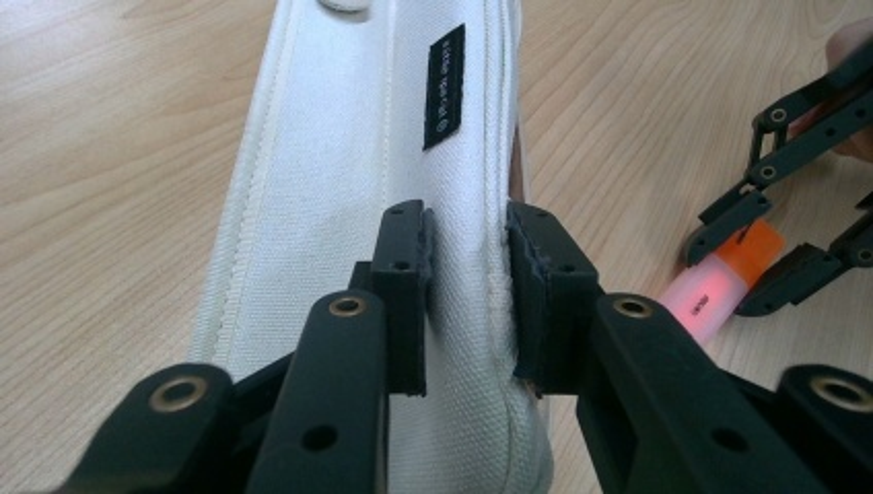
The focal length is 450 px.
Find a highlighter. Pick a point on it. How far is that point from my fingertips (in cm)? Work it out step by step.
Where the fingertips would meet: at (476, 255), depth ≈ 11.2 cm
Highlighter: at (721, 283), depth ≈ 18.7 cm
Forward = object depth - fingertip depth = 18.7 - 11.2 = 7.5 cm
Right of the fingertips ≈ 11.0 cm
Down from the fingertips ≈ 1.3 cm
Distance = sqrt(forward^2 + right^2 + down^2) = sqrt(7.5^2 + 11.0^2 + 1.3^2) = 13.4 cm
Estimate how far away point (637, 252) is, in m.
0.205
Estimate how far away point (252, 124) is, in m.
0.181
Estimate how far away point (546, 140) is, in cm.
22.3
